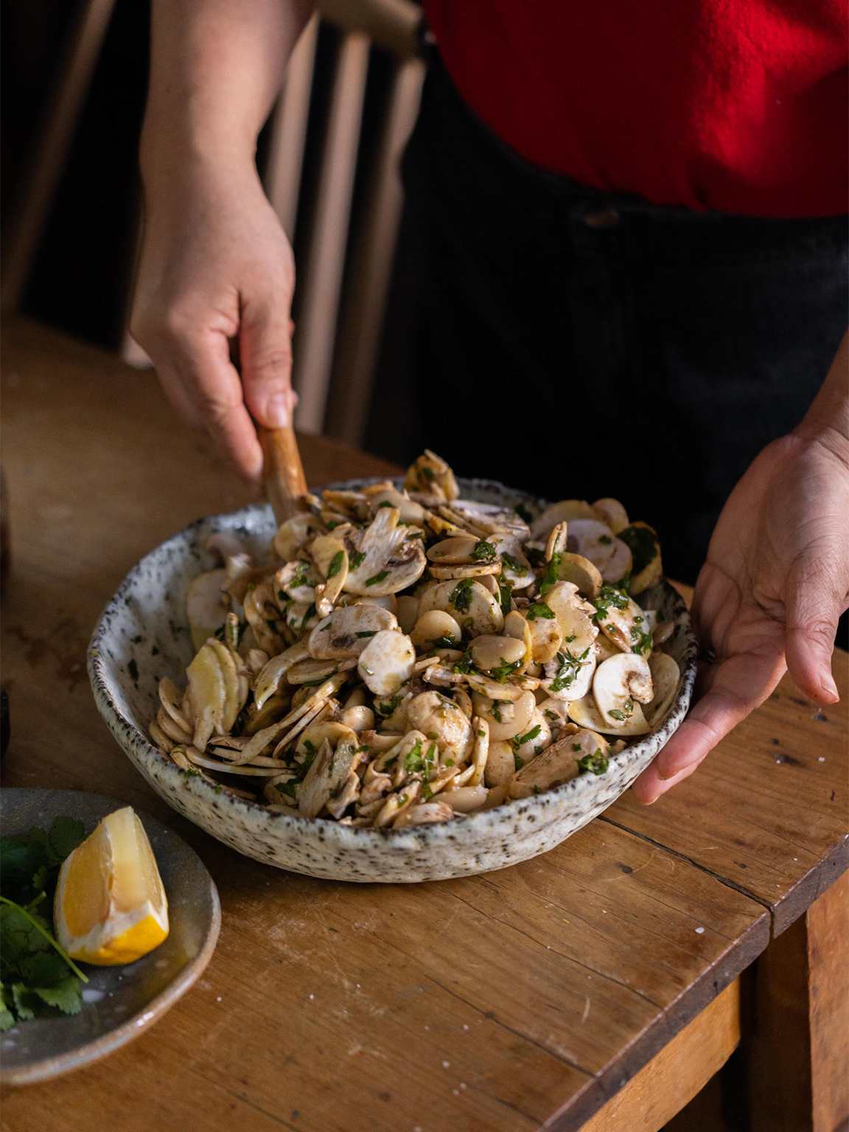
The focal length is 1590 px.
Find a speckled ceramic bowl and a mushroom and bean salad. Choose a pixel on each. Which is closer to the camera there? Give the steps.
Speckled ceramic bowl: pixel (319, 842), depth ≈ 67.5 cm
Mushroom and bean salad: pixel (418, 654), depth ≈ 75.5 cm
Compare the depths: 67.5 < 75.5
Closer to the camera: speckled ceramic bowl
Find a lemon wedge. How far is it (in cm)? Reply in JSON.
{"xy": [111, 895], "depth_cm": 67.3}
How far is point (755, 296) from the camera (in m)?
1.003
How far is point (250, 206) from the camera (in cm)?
94.3
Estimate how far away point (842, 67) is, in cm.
86.5
